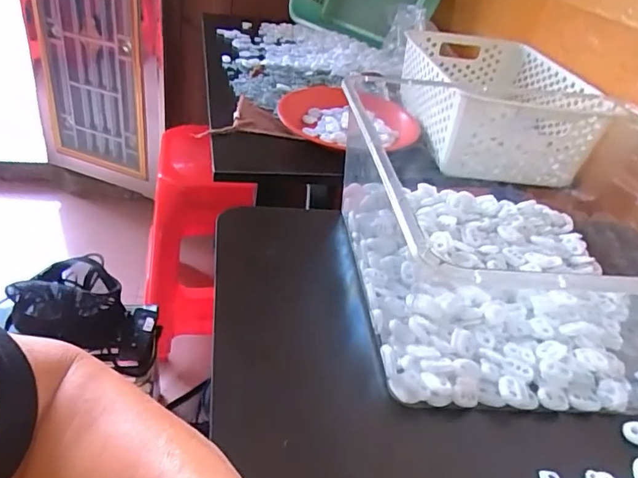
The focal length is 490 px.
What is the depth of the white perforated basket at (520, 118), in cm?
71.3
